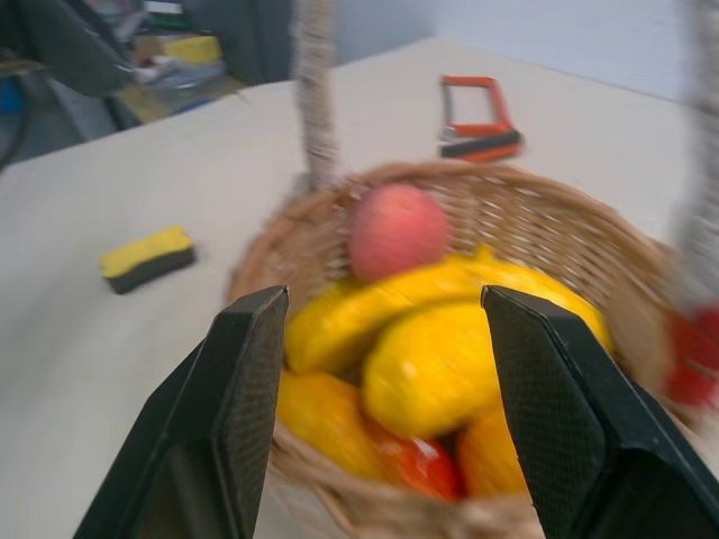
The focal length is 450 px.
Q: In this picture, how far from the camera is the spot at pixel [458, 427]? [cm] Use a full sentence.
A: In camera coordinates, the spot at pixel [458, 427] has a depth of 18.6 cm.
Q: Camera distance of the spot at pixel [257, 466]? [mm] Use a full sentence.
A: Measured from the camera, the spot at pixel [257, 466] is 71 mm away.
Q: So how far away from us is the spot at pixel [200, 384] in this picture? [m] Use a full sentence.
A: The depth of the spot at pixel [200, 384] is 0.063 m.
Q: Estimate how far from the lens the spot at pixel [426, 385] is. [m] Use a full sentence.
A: Relative to the camera, the spot at pixel [426, 385] sits at a depth of 0.176 m.
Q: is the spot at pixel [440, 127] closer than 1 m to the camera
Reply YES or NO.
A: YES
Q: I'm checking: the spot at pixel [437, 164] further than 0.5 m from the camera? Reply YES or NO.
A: NO
